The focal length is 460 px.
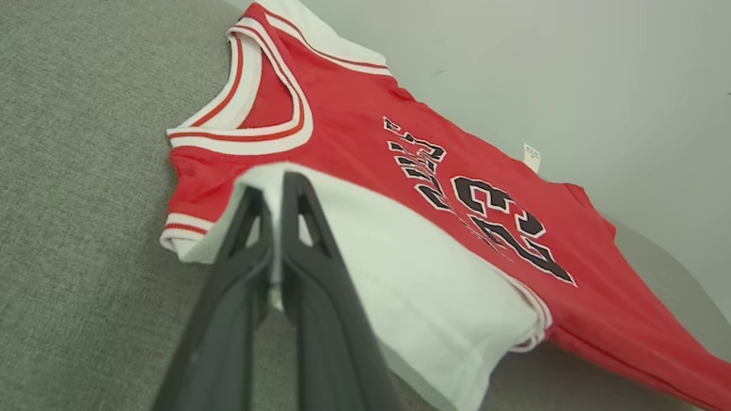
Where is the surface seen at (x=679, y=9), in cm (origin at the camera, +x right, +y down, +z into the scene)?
(39.3, -24.8, 62.4)

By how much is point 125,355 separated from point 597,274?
34.4 centimetres

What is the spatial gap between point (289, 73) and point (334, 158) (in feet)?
0.26

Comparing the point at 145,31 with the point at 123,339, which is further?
the point at 145,31

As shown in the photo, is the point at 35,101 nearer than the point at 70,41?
Yes

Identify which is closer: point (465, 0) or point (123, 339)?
point (123, 339)

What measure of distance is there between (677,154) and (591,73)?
0.23 m

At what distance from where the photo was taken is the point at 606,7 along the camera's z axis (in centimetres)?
60.8

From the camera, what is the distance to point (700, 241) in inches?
36.64

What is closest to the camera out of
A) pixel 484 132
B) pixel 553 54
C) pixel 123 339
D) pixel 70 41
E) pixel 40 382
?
pixel 40 382

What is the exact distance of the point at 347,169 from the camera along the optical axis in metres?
0.28

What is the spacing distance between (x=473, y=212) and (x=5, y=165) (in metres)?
0.29

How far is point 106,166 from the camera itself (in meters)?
0.19

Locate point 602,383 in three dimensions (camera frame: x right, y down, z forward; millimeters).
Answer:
(145, 110, 334)

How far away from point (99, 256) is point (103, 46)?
0.14m

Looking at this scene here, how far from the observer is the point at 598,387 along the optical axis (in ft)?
1.08

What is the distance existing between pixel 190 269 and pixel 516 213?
0.903 ft

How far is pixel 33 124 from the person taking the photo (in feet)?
0.57

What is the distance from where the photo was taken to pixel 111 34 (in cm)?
23.9

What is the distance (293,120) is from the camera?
27.8 centimetres

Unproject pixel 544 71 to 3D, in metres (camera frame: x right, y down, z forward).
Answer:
(0.238, -0.182, 0.658)

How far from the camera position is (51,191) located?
0.16 meters

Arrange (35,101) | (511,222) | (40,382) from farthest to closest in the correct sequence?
(511,222)
(35,101)
(40,382)
